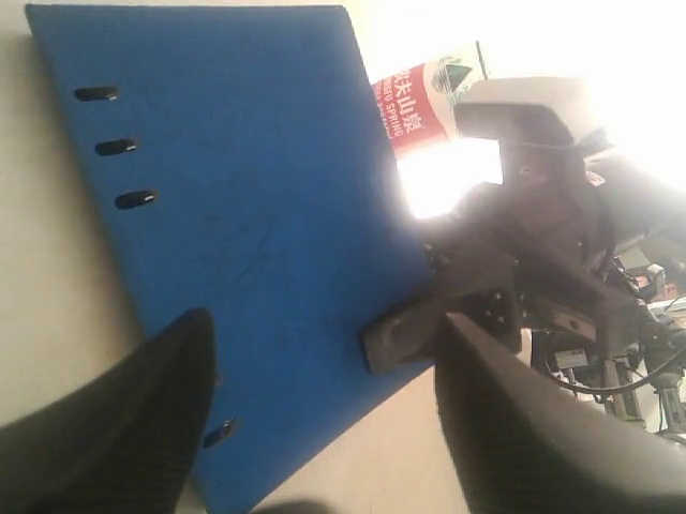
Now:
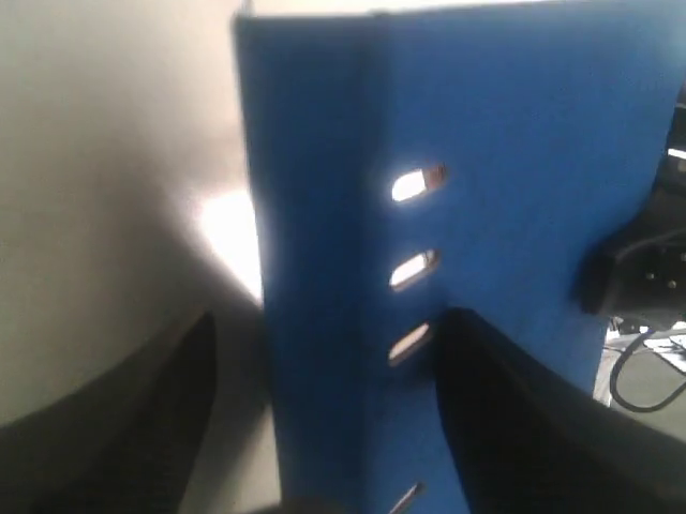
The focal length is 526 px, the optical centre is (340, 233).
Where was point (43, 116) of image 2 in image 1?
[30, 163]
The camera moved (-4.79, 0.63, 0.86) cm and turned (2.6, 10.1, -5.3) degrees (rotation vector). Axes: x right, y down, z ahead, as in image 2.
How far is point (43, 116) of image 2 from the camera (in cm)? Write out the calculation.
Same point in image 1: (30, 163)
Lens distortion: small
With the camera's turn undone = (30, 163) rotated by (-2.6, -10.1, 5.3) degrees = (-100, 143)
Parallax in x = -100 - 43 = -143 px
Pixels from centre = -100 - 340 = -440 px
Depth = (focal length · move right - pixels from centre · move ahead) / parallax = (526 · (-4.79) - (-440) · 0.86) / (-143) = (-2519.54 - (-378.4)) / (-143) = -2141.14 / (-143) = 15.0 cm
